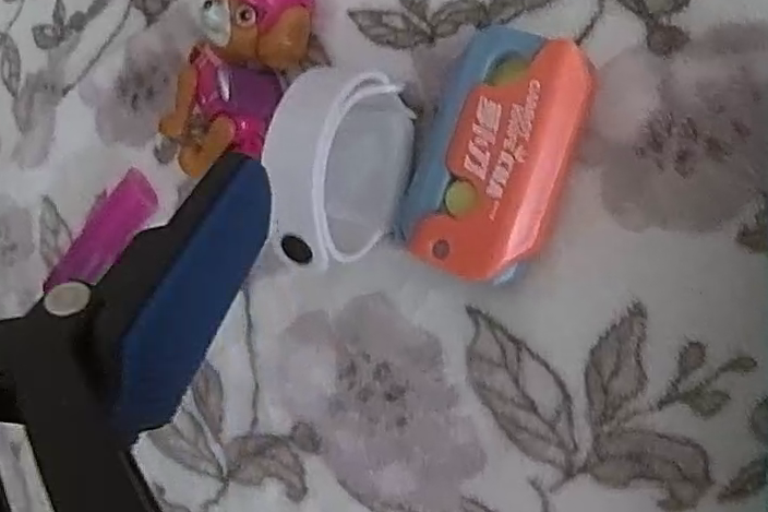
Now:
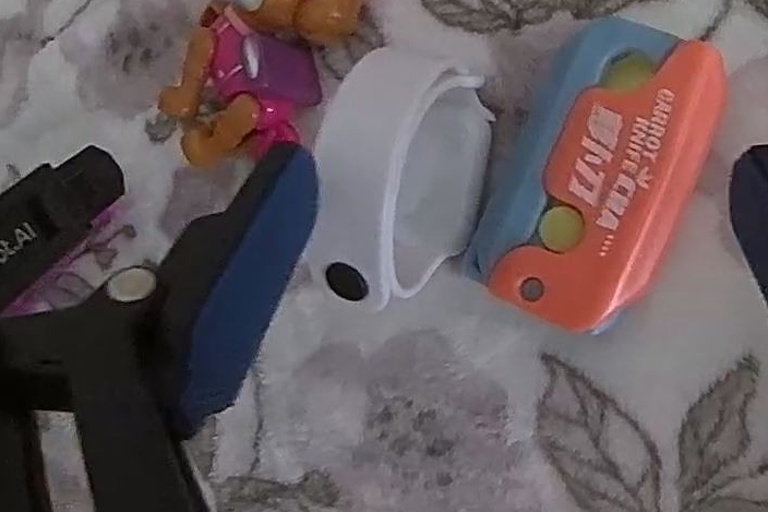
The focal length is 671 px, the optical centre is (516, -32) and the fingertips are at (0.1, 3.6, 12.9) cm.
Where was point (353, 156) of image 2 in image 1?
[289, 152]
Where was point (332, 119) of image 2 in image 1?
[273, 131]
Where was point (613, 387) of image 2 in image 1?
[525, 333]
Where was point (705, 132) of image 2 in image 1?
[574, 113]
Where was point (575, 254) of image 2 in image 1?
[471, 219]
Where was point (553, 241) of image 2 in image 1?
[455, 210]
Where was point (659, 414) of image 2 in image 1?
[565, 355]
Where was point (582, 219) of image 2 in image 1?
[475, 191]
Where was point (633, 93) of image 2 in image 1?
[511, 85]
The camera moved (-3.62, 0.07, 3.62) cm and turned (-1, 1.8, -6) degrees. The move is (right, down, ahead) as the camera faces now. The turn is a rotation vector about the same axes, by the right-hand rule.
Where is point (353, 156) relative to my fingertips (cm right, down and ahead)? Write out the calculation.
In image 1: (289, 152)
Lens distortion: too large to triangulate
Estimated depth ≈ 12.6 cm
Right of the camera ≈ -3.2 cm
Down from the camera ≈ 3.7 cm
Offset = (right, down, depth) - fingertips = (-3.2, 3.7, 12.6) - (0.1, 3.6, 12.9) = (-3.3, 0.1, -0.3) cm
Between the fingers? maybe
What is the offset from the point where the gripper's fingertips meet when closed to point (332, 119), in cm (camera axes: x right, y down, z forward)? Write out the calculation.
In image 1: (273, 131)
Lens distortion: too large to triangulate
Estimated depth ≈ 13.1 cm
Right of the camera ≈ -3.8 cm
Down from the camera ≈ 3.1 cm
Offset = (right, down, depth) - fingertips = (-3.8, 3.1, 13.1) - (0.1, 3.6, 12.9) = (-3.9, -0.5, 0.2) cm
Between the fingers? maybe
